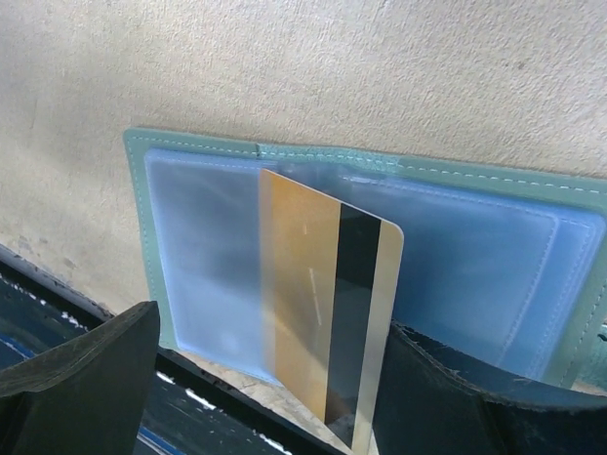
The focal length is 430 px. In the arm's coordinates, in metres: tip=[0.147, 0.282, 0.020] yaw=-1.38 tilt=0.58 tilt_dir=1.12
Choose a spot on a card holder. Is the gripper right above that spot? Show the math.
Card holder: pixel (523, 236)
Where the gripper would land: (269, 296)
Error right in the image ~ 0.074 m
Error up in the image ~ 0.040 m
Image right, in the arm's axes = (cos(yaw), sin(yaw)) = (cos(-1.38), sin(-1.38)) = (0.190, -0.982)
Image up, in the arm's axes = (-sin(yaw), cos(yaw)) = (0.982, 0.190)
Move = error right * image right + error up * image up = 0.074 * (0.190, -0.982) + 0.040 * (0.982, 0.190) = (0.053, -0.065) m
Target = tip + move = (0.147, 0.282) + (0.053, -0.065) = (0.200, 0.217) m
Distance to move = sqrt(0.053**2 + (-0.065)**2) = 0.084 m
Lined up (within 0.02 m)? 0.084 >= 0.02, so no
